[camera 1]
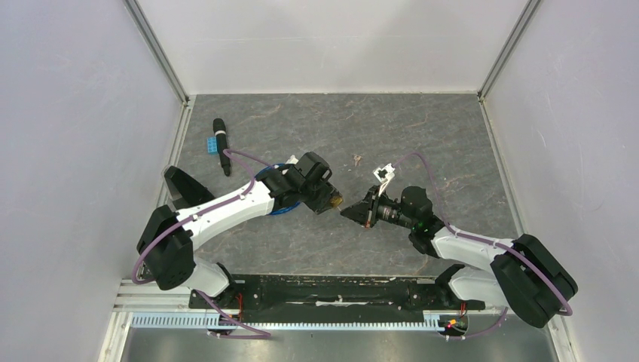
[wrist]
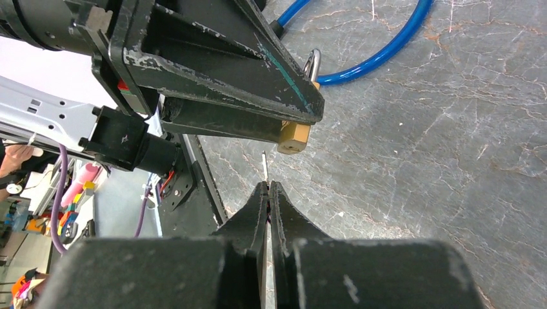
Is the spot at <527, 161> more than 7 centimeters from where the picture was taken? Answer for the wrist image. yes
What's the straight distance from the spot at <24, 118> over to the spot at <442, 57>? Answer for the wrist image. about 46.7 centimeters
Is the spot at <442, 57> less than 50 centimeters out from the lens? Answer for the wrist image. yes
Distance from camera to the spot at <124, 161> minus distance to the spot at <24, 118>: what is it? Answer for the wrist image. about 7.1 centimeters
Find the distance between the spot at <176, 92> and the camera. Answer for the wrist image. about 11.4 centimeters
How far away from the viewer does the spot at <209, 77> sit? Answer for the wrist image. about 11.7 centimeters
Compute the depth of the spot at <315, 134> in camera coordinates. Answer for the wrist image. about 30.8 centimeters
